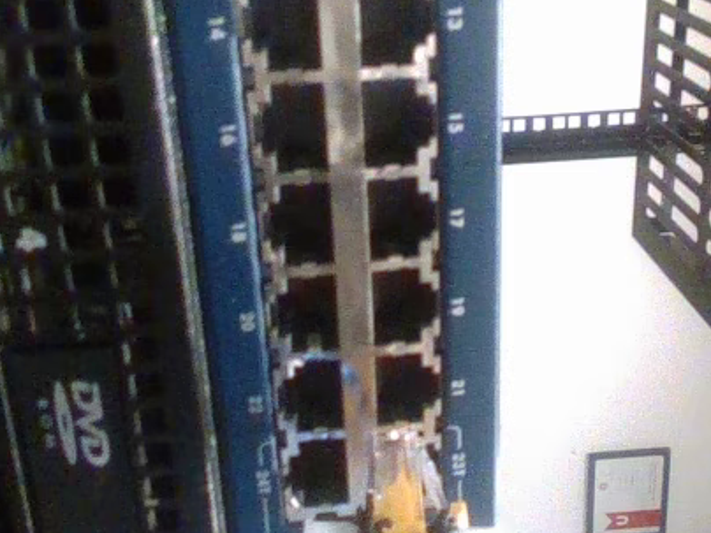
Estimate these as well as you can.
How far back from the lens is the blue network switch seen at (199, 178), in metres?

0.15 metres.

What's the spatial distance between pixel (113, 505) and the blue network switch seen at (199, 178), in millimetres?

49 millimetres.

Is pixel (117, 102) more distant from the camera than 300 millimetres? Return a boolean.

False

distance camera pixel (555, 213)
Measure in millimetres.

2812 millimetres.

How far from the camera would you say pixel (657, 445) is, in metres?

3.22 metres.

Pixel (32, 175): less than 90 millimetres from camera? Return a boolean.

False

